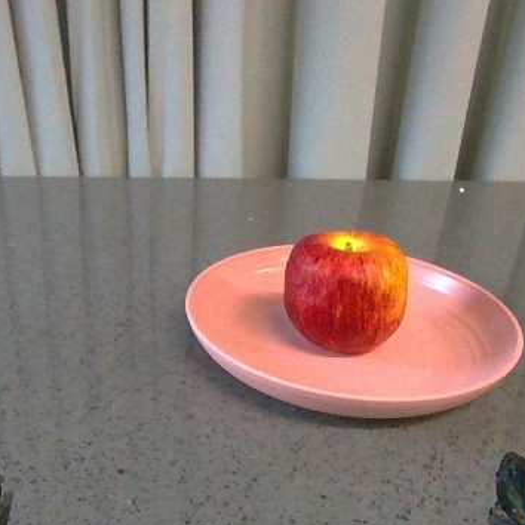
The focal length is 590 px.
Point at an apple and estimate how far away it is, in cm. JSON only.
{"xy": [344, 276], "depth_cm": 31.5}
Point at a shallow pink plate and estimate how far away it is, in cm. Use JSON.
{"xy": [457, 343], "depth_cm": 35.4}
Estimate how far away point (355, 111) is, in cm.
67.9
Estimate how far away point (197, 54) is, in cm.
65.6
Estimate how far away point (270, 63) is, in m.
0.679
